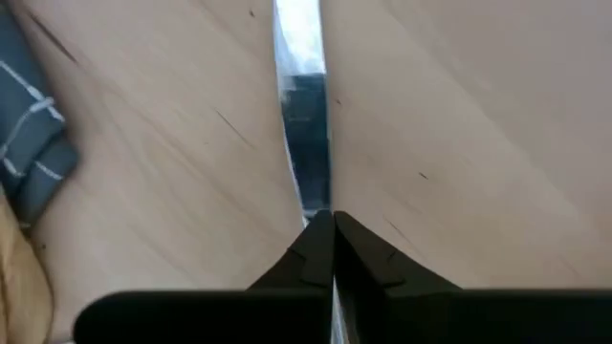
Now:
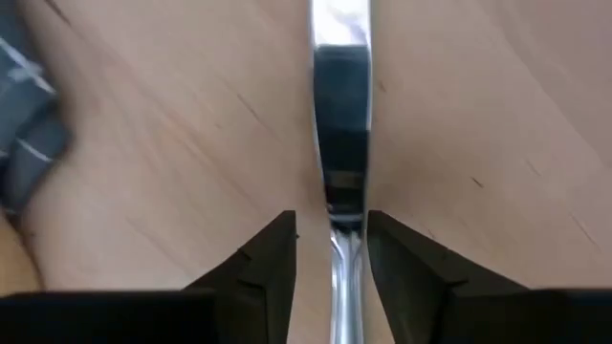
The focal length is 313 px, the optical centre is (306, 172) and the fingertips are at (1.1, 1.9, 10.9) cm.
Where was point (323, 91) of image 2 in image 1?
[290, 111]
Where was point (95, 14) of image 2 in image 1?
[97, 54]
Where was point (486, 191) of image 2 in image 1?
[434, 184]
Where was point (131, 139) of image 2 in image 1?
[131, 157]
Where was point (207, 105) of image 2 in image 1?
[195, 125]
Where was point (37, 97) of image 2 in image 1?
[51, 126]
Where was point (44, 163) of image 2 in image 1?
[56, 181]
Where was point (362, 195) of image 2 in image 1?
[329, 193]
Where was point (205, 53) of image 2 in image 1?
[192, 81]
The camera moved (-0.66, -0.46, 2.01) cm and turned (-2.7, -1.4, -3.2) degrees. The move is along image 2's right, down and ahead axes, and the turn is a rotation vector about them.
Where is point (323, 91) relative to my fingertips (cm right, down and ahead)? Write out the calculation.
In image 1: (290, 111)
Lens distortion: small
Corrected for the turn = (290, 111) rotated by (2.7, 1.4, 3.2) degrees = (301, 95)
Parallax in x = 301 - 323 = -22 px
Pixels from centre = 301 - 306 = -5 px
Depth = (focal length · move right - pixels from centre · move ahead) / parallax = (313 · (-0.66) - (-5) · 2.01) / (-22) = (-206.58 - (-10.05)) / (-22) = -196.53 / (-22) = 8.9 cm
Right of the camera = (x - centre x) · depth / focal length = (323 - 306) · 8.9 / 313 = 0.5 cm
Down from the camera = (y - centre y) · depth / focal length = (91 - 172) · 8.9 / 313 = -2.3 cm
From the fingertips = (right, down, depth) - fingertips = (0.5, -2.3, 8.9) - (1.1, 1.9, 10.9) = (-0.6, -4.2, -2.0) cm
Between the fingers? no
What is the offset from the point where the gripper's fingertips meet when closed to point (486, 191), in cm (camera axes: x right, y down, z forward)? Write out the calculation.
In image 1: (434, 184)
Lens distortion: small
Corrected for the turn = (434, 184) rotated by (2.7, 1.4, 3.2) degrees = (442, 177)
Parallax in x = 442 - 486 = -44 px
Pixels from centre = 442 - 306 = 136 px
Depth = (focal length · move right - pixels from centre · move ahead) / parallax = (313 · (-0.66) - 136 · 2.01) / (-44) = (-206.58 - 273.36) / (-44) = -479.94 / (-44) = 10.9 cm
Right of the camera = (x - centre x) · depth / focal length = (486 - 306) · 10.9 / 313 = 6.3 cm
Down from the camera = (y - centre y) · depth / focal length = (191 - 172) · 10.9 / 313 = 0.7 cm
From the fingertips = (right, down, depth) - fingertips = (6.3, 0.7, 10.9) - (1.1, 1.9, 10.9) = (5.2, -1.2, 0.0) cm
Between the fingers? no
